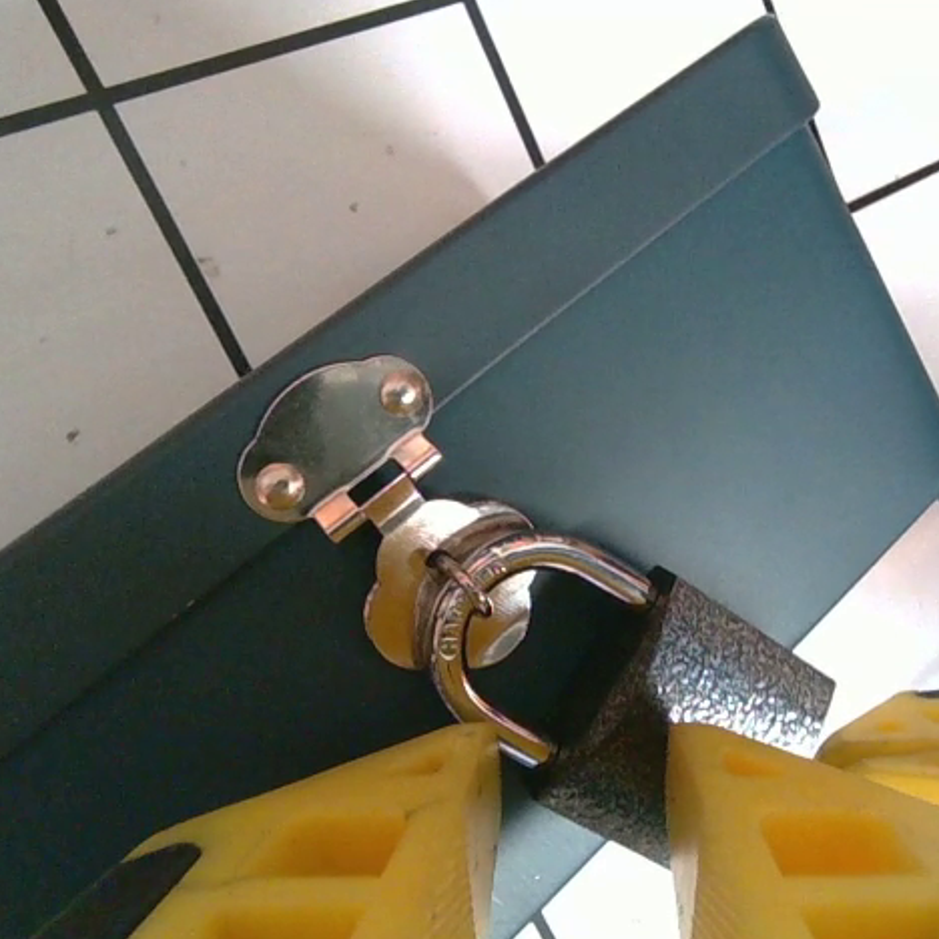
Which way should I jog the tool to line it up with the dark textured padlock at (697,665), left or right?
Right, judging by the image.
